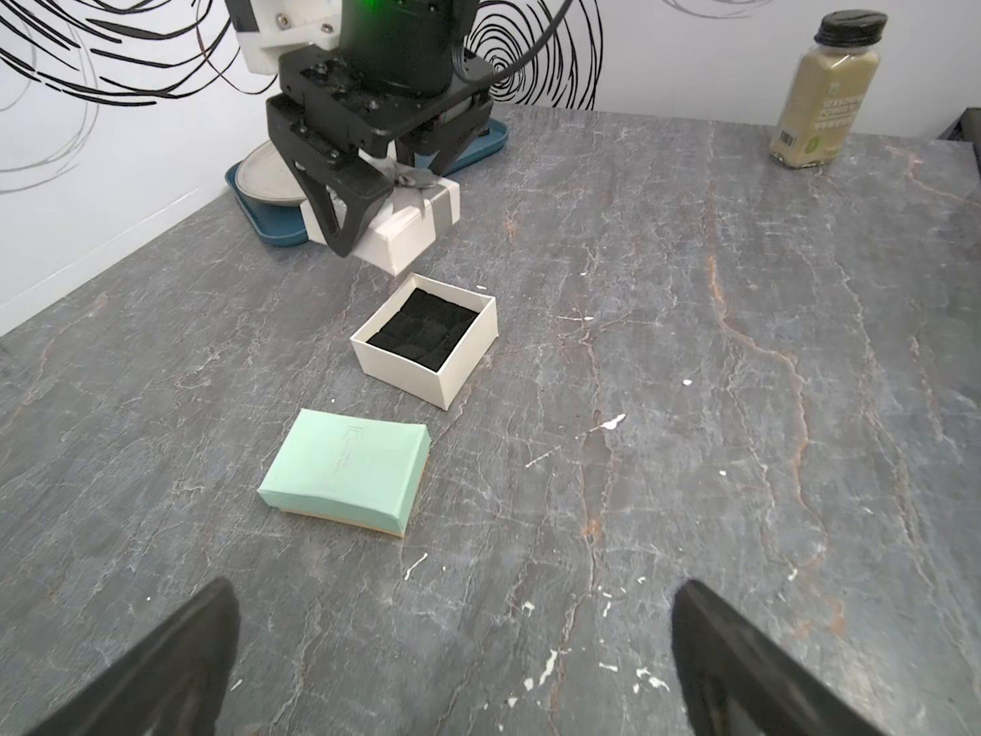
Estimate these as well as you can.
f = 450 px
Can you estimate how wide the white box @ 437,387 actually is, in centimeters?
7.7 centimeters
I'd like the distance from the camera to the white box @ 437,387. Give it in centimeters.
28.2 centimeters
